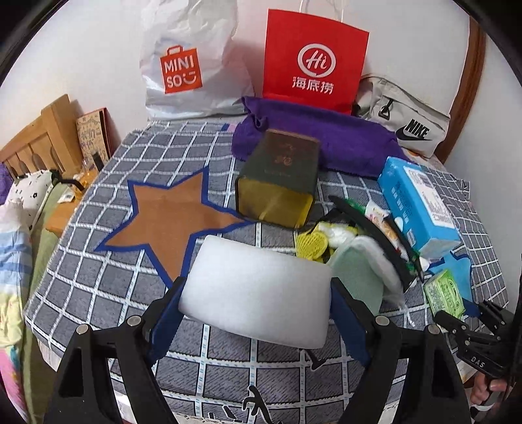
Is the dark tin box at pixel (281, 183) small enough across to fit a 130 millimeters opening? yes
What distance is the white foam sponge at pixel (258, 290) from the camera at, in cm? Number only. 9.7
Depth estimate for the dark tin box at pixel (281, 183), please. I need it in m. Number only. 0.183
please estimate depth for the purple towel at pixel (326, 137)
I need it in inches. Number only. 14.5
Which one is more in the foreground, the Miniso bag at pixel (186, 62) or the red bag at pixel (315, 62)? Miniso bag
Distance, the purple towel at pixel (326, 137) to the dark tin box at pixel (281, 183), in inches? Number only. 10.4
